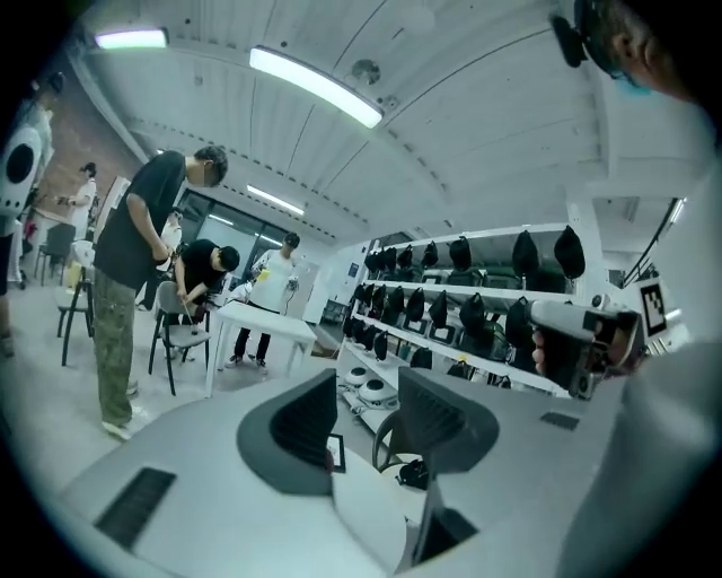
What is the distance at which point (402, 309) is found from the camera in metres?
1.495

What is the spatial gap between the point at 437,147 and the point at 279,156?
2.290 metres

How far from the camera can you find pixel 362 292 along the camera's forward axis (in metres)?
1.932

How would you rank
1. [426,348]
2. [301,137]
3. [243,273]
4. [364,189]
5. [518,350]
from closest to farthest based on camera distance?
1. [518,350]
2. [426,348]
3. [301,137]
4. [364,189]
5. [243,273]

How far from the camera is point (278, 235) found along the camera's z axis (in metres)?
4.403

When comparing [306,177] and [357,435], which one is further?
[306,177]

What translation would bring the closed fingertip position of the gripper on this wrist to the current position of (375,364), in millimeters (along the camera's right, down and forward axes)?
(85, 678, 1405)

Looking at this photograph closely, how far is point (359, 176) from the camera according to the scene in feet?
7.464

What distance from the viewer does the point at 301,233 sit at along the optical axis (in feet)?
15.056

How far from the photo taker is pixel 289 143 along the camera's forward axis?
1.851 metres

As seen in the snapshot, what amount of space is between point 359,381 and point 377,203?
2.758 metres

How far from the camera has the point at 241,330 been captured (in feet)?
5.588

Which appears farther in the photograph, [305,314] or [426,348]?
[305,314]

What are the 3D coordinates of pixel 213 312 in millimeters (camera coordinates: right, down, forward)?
(-3154, 539, 2843)

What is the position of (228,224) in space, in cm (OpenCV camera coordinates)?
(-365.9, -167.0, 369.2)

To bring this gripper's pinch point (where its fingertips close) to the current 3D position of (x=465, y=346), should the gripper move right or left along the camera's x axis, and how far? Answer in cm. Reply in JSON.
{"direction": "right", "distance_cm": 69.6}

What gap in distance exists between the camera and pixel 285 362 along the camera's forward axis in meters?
2.220

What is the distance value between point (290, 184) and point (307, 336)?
2.849m

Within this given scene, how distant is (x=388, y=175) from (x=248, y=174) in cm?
252.4

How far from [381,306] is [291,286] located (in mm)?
1055

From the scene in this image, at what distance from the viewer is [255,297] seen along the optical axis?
5.563 feet

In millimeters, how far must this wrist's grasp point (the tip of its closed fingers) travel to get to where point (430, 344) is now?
1172

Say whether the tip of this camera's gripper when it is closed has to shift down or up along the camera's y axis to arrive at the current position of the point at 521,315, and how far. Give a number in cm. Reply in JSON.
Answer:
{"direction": "down", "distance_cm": 9.0}

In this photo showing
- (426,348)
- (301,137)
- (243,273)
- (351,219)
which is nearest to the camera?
(426,348)

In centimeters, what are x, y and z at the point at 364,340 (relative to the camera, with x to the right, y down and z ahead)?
(-0.2, 52.4, 160.3)

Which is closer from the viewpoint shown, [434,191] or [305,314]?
[434,191]

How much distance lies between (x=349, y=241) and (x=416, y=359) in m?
3.961
